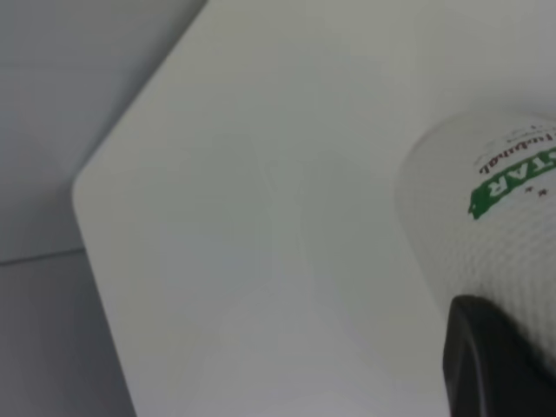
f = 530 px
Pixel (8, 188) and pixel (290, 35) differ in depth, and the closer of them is pixel (290, 35).
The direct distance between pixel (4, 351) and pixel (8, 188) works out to 0.200 metres.
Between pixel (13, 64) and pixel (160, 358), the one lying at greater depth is pixel (160, 358).
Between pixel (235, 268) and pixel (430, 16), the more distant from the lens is pixel (235, 268).
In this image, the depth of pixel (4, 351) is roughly 0.624 metres.
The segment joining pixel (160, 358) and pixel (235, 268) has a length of 0.153 metres.
